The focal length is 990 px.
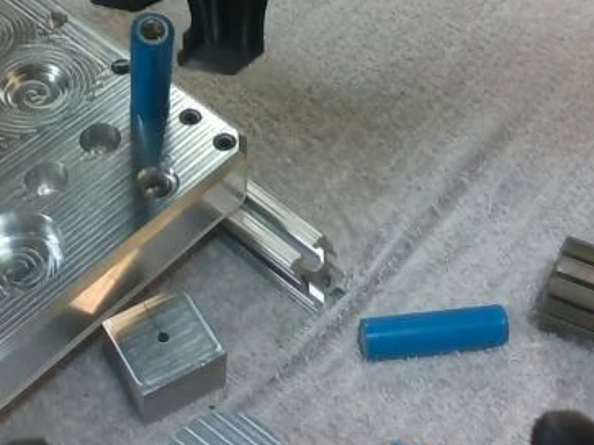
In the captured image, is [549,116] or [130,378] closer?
[130,378]

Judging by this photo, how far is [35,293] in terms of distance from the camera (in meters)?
0.397

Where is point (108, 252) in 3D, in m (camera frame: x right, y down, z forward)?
(-0.078, 0.012, 0.409)

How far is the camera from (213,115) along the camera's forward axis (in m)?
0.455

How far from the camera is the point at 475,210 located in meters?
0.501

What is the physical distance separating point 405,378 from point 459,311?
3.9cm

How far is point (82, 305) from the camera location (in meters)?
0.411

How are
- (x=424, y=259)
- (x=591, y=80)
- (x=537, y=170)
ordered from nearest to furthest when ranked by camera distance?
(x=424, y=259) < (x=537, y=170) < (x=591, y=80)

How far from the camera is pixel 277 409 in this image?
0.434m

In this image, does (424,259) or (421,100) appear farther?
(421,100)

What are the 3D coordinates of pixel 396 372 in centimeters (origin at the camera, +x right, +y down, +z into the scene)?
(4.4, 6.6, 44.7)

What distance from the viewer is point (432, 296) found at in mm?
470

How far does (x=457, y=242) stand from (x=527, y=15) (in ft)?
0.565

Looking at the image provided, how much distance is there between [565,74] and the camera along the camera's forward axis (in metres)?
0.557

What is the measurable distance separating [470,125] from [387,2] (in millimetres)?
103

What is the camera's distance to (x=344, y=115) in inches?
21.04

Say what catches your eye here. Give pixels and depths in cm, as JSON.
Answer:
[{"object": "fixture", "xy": [59, 206], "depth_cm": 42.2}]

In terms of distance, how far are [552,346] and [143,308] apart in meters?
0.185
